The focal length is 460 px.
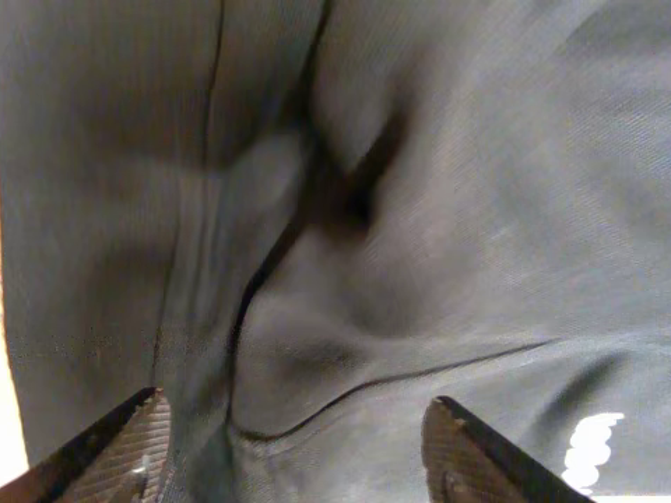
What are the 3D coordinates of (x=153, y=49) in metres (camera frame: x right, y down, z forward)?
(-0.047, -0.052, 0.113)

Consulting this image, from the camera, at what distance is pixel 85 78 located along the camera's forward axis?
11.4 centimetres

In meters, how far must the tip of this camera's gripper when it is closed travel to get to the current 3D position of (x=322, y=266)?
0.055

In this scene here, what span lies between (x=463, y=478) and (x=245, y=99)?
0.101m

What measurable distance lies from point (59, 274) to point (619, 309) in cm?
18.3

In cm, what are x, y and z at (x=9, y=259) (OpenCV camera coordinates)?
(-9.8, 0.2, 12.8)

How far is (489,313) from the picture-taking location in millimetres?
153

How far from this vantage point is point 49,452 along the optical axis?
15.6cm

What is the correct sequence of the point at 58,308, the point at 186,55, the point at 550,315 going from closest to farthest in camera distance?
the point at 186,55 < the point at 58,308 < the point at 550,315

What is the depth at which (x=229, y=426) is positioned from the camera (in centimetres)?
15.9

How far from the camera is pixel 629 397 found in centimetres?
17.9

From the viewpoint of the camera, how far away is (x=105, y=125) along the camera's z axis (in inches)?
4.66

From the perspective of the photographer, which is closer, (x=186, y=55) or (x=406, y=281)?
(x=186, y=55)

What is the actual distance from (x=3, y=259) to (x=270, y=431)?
104 millimetres

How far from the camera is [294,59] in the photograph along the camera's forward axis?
0.389 feet

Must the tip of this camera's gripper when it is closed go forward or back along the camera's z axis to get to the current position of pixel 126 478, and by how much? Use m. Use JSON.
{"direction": "back", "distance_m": 0.021}

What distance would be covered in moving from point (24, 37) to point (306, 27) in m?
0.072

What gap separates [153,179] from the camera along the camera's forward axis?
0.412 ft

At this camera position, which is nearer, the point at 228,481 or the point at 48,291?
the point at 48,291

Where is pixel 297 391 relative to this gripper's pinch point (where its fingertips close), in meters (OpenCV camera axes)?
(-0.005, 0.014, 0.060)

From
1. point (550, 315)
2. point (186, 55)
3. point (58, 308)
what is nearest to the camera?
point (186, 55)

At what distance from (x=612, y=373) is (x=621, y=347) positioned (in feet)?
0.039

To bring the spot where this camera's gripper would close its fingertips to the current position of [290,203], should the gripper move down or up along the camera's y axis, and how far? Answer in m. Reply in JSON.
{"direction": "up", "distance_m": 0.048}

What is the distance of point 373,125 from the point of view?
0.127 meters

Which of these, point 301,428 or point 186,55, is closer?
point 186,55

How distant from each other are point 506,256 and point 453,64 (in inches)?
2.41

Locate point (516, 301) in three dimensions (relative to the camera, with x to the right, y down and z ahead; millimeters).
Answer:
(59, 16, 153)
